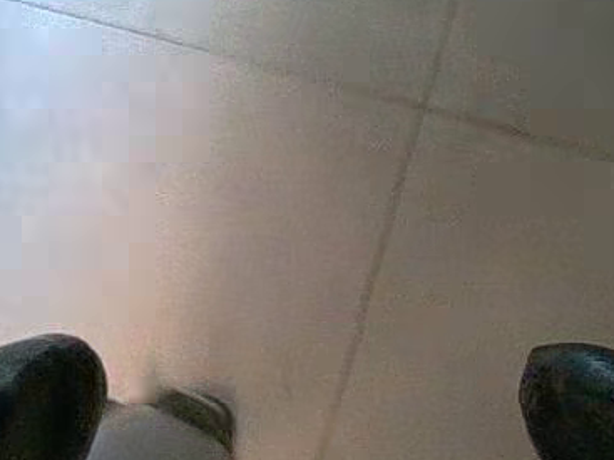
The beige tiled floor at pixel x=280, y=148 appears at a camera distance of 23.7 inches.
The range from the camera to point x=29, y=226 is 23.7 inches.
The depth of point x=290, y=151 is 23.7 inches.
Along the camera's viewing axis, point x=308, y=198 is 23.5 inches out.
